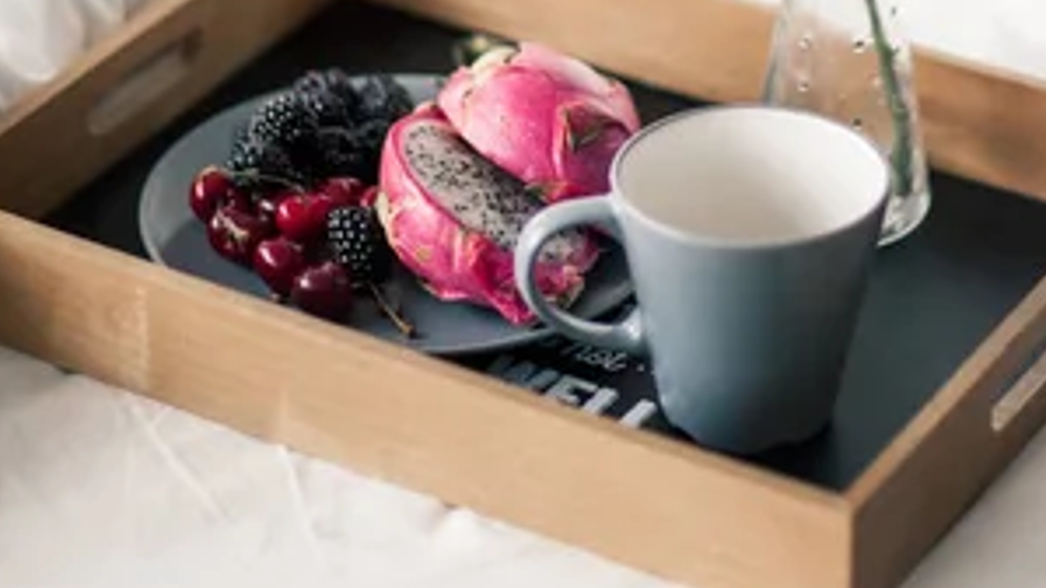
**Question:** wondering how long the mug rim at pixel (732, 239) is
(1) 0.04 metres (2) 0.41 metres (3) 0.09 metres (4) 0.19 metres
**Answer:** 3

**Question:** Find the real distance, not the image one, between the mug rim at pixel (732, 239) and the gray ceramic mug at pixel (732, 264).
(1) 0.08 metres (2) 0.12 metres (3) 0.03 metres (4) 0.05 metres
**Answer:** 4

